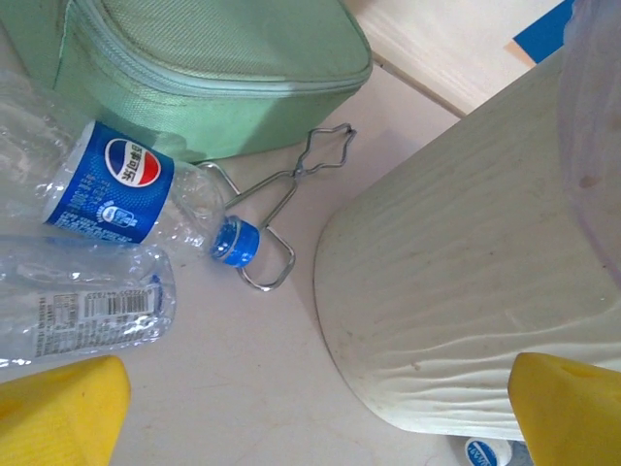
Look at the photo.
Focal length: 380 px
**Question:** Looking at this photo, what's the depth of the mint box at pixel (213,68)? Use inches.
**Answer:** 7.7 in or so.

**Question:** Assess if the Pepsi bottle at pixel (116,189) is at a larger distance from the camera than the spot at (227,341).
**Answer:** Nope

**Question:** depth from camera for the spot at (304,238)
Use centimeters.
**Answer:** 31.7 cm from the camera.

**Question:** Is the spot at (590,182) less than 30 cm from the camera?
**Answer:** Yep

